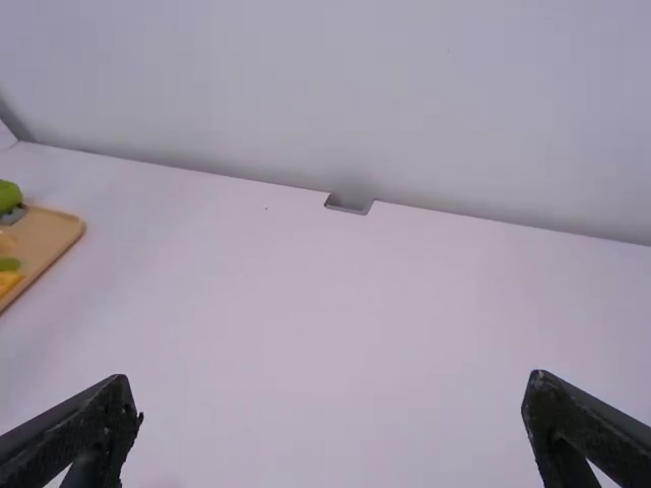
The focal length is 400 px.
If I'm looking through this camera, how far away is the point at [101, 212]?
61.4 cm
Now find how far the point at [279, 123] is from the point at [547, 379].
51.8 cm
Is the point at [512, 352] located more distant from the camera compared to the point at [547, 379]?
Yes
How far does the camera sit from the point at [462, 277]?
43.9 cm
